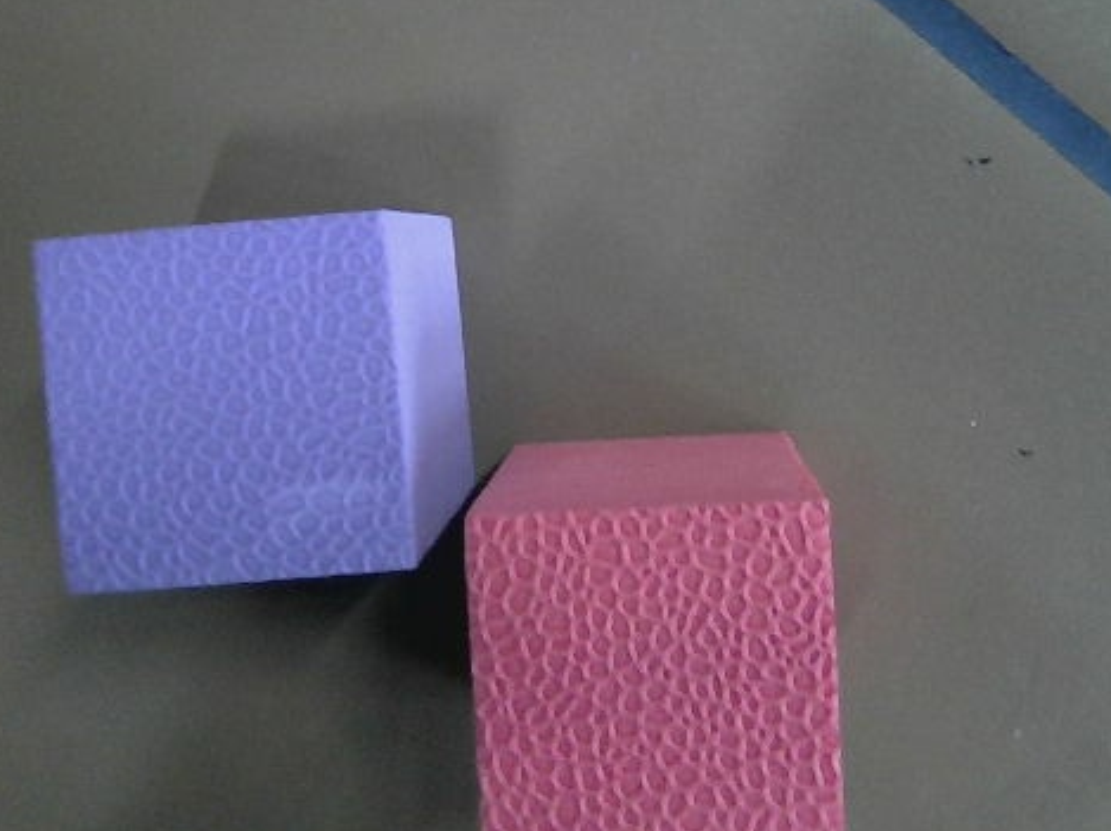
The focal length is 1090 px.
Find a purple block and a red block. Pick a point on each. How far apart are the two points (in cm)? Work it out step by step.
Purple block: at (257, 379), depth ≈ 18.5 cm
Red block: at (657, 652), depth ≈ 18.2 cm
Gap across the image ≈ 8.1 cm
Depth gap = 18.5 − 18.2 = 0.3 cm
Distance = √(gap across the image² + depth gap²) = √(8.1² + 0.3²) = 8.1 cm
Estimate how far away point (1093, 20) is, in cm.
23.8
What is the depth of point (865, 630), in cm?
24.3
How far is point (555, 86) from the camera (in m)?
0.242
